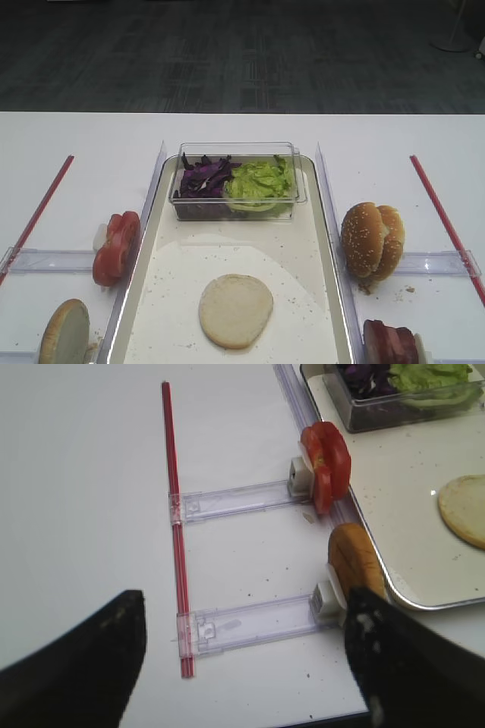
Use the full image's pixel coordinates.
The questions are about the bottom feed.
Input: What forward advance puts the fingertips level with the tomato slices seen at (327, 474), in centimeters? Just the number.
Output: 23.9
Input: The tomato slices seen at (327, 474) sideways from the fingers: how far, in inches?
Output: right: 3.1
